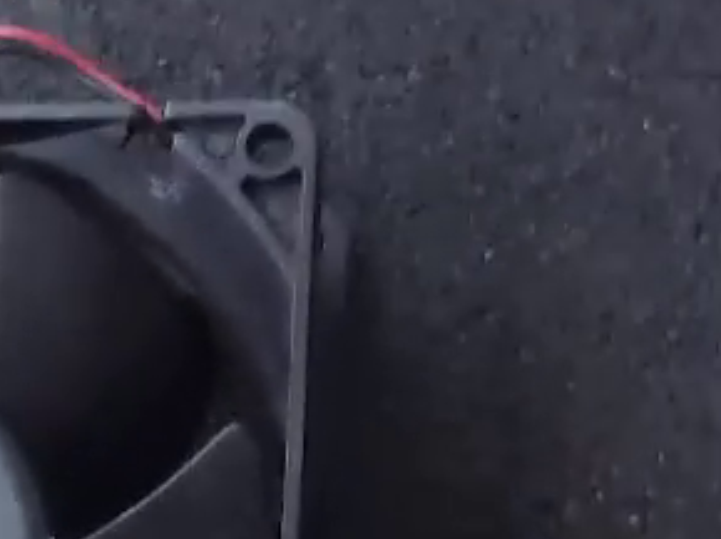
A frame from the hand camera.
Looking through the camera, the point at (247, 45) is about 18.1 centimeters away.
Of the pair the point at (486, 329) and the point at (197, 222), the one farther out is the point at (486, 329).
The actual distance between the point at (247, 45) and the point at (625, 28) is close to 5.0 centimeters.
